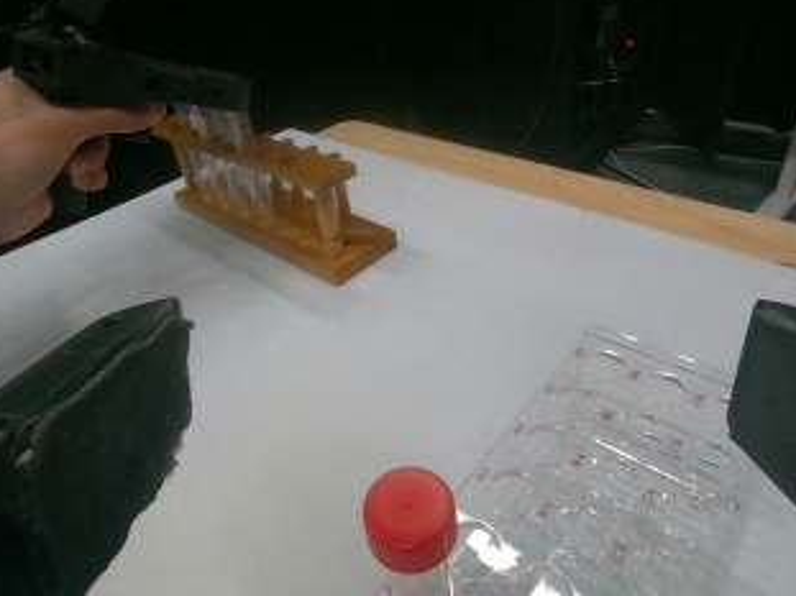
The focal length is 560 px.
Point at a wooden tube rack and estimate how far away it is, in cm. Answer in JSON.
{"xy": [331, 234], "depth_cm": 41.1}
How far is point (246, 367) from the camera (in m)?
0.353
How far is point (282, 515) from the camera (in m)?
0.266
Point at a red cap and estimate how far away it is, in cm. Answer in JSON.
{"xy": [410, 520], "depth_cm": 12.1}
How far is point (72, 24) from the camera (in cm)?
33.0
